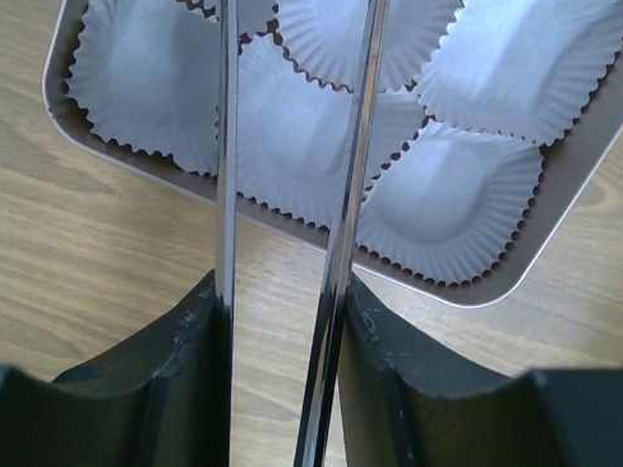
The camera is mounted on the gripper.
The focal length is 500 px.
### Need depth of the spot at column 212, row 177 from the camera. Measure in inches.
7.9 inches

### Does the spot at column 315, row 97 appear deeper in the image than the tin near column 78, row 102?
Yes

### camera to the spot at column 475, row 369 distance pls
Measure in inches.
3.1 inches

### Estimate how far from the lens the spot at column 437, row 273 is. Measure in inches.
8.2 inches

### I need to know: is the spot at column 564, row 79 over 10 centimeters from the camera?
Yes

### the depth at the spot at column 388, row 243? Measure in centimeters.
21.9 centimeters

